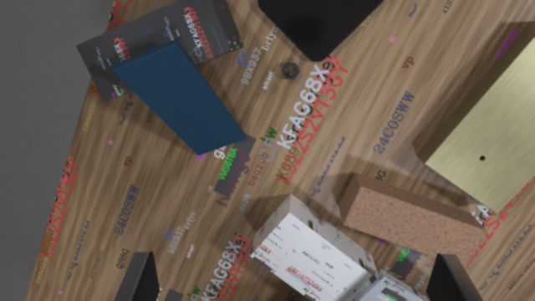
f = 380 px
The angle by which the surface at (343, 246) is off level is 90°.
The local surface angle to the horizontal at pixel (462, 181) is 0°.
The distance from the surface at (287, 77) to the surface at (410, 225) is 15.5 cm.
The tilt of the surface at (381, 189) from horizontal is 89°.
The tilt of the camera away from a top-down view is 18°.
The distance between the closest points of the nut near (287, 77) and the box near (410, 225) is 9.6 cm.
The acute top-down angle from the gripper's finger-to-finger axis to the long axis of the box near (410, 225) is 18°.
